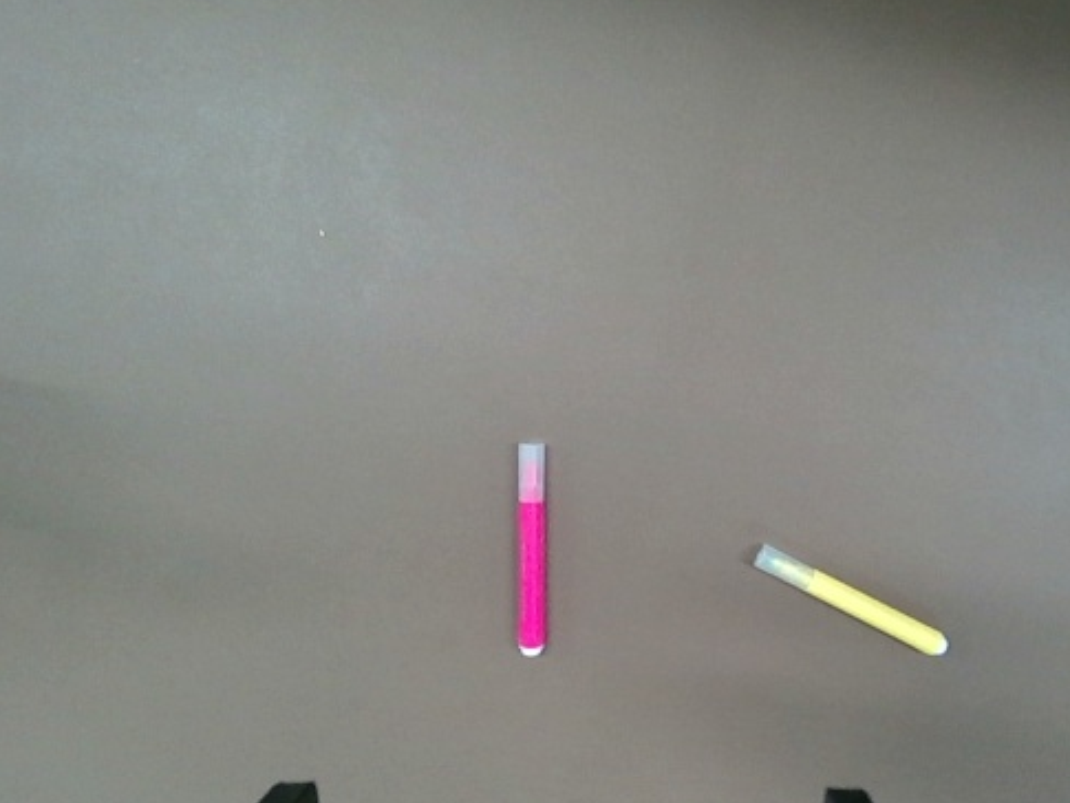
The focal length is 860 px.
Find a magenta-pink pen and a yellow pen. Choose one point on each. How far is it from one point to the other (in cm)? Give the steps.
Magenta-pink pen: pixel (532, 451), depth ~ 51.2 cm
Yellow pen: pixel (773, 561), depth ~ 52.6 cm
Offset in the image plane ~ 16.1 cm
Depth offset = 52.6 - 51.2 = 1.4 cm
Straight-line distance = sqrt(offset in the image plane**2 + depth offset**2) = sqrt(16.1**2 + 1.4**2) = 16.2 cm
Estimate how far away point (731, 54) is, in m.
0.484
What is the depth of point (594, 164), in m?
0.494
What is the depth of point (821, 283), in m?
0.504
